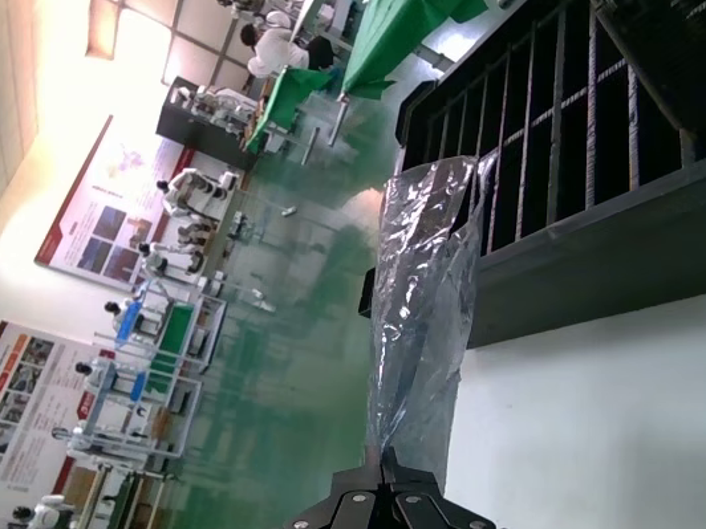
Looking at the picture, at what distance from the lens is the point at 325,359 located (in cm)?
334.8

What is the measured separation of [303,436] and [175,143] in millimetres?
6336

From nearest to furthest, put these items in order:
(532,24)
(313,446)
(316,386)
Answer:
(532,24)
(313,446)
(316,386)

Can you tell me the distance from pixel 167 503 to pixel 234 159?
493.7cm

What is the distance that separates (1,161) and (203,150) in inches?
104.16

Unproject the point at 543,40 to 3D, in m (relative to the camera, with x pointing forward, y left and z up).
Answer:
(0.551, -0.202, 0.238)

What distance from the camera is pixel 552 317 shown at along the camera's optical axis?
526 mm

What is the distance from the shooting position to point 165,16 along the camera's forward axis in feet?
25.186

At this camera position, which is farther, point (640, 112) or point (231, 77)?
point (231, 77)

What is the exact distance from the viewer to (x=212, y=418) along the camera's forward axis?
552.2cm

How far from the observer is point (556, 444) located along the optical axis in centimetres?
49.4

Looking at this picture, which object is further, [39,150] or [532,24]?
[39,150]

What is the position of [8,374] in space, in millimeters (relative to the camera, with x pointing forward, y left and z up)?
(6573, 4366, -1398)

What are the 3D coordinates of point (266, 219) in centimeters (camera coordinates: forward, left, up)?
(656.5, 108.6, 56.3)

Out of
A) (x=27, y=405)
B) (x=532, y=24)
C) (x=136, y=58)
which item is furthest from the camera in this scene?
(x=136, y=58)

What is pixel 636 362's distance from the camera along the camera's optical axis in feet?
1.476

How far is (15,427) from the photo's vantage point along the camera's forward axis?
21.104 ft

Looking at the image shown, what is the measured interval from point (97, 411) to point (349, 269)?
13.861 feet

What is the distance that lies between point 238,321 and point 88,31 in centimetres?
530.3

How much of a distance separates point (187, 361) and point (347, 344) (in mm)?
3907

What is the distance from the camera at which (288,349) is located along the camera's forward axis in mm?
4102

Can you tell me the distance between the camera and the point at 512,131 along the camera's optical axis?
54.9 centimetres
